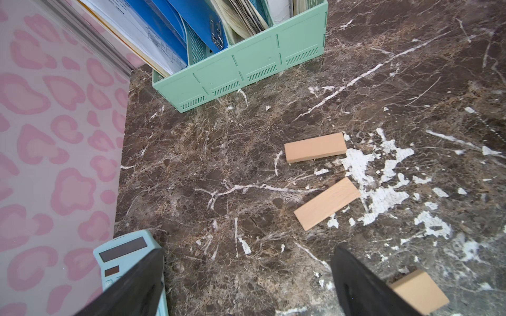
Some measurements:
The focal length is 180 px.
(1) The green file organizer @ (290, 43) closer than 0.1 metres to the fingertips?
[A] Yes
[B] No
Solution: B
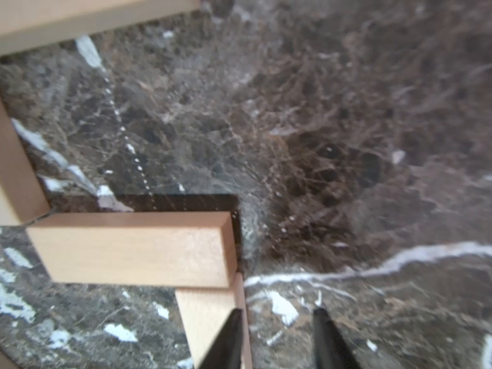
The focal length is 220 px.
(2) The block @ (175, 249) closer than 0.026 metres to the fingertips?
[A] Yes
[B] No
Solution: B
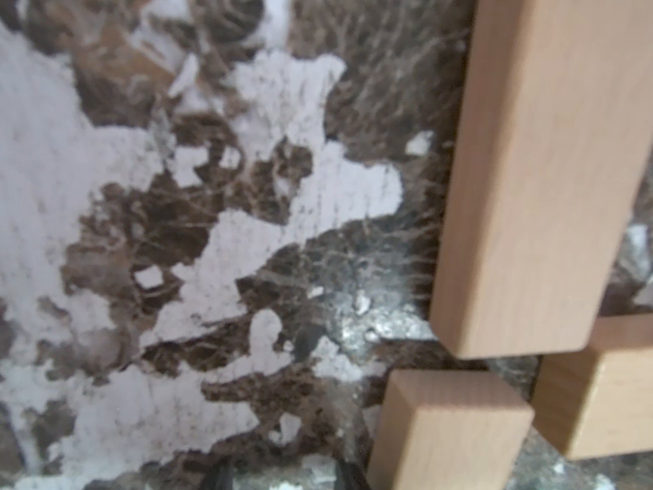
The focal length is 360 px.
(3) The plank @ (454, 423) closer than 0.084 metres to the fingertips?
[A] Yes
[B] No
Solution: A
